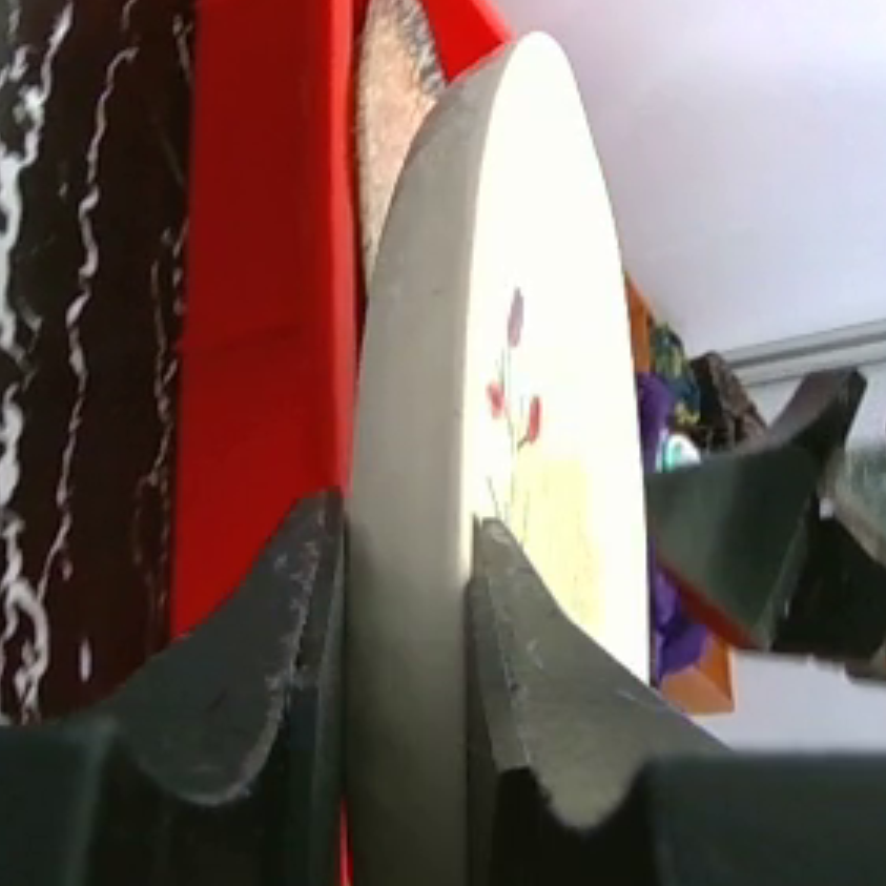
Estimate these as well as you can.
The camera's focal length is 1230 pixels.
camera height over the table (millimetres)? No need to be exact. 256
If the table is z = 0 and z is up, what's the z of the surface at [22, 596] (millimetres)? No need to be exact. 0
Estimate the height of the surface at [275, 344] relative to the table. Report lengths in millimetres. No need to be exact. 50
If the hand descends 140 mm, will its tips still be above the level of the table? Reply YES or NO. YES
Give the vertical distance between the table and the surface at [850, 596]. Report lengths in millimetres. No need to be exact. 211
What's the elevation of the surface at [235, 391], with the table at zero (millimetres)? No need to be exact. 32
